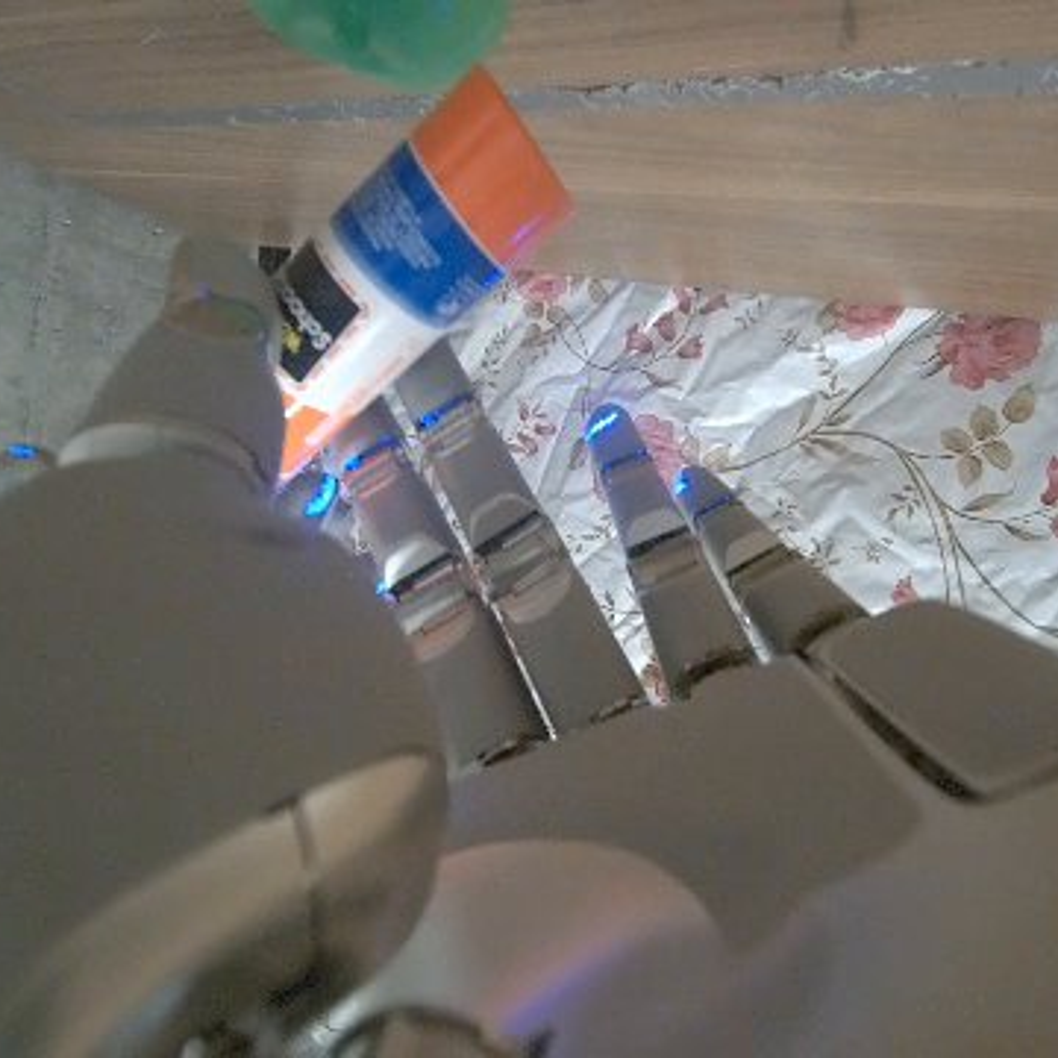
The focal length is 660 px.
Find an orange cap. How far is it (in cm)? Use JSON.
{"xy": [477, 148], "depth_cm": 10.5}
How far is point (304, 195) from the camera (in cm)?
53.1
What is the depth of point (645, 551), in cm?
13.1
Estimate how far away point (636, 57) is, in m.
0.263
